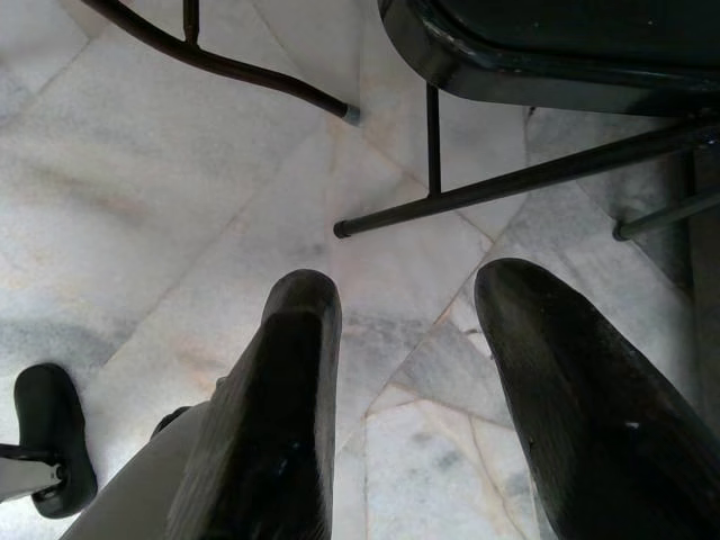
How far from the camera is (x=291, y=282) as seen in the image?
0.384 feet

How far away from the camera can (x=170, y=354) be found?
63.3cm

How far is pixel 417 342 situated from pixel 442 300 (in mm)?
72

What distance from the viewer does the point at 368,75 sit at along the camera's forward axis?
679mm

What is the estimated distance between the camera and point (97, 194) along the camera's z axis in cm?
63.5

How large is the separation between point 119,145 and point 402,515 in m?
0.670

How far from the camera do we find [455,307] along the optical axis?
2.230 feet

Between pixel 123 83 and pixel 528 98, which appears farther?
pixel 123 83

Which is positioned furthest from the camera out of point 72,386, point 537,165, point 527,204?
point 527,204

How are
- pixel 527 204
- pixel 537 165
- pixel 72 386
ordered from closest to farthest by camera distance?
pixel 537 165 → pixel 72 386 → pixel 527 204

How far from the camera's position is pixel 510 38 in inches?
10.10

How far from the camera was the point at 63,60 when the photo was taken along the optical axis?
64.0 cm

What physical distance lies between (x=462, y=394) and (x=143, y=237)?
514 millimetres

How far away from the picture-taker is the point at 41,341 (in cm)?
61.8

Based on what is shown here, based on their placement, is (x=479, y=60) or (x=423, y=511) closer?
(x=479, y=60)

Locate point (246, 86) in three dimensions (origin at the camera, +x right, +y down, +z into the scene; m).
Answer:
(-0.162, -0.266, 0.661)

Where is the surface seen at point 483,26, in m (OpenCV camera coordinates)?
(0.071, -0.136, 0.254)

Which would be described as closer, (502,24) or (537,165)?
(502,24)

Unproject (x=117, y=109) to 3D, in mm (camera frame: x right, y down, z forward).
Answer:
(-343, -226, 643)

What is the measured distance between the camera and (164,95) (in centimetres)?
64.9

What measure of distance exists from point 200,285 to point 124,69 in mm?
330

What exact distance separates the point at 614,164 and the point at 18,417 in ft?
2.501

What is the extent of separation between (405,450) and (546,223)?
1.334 ft
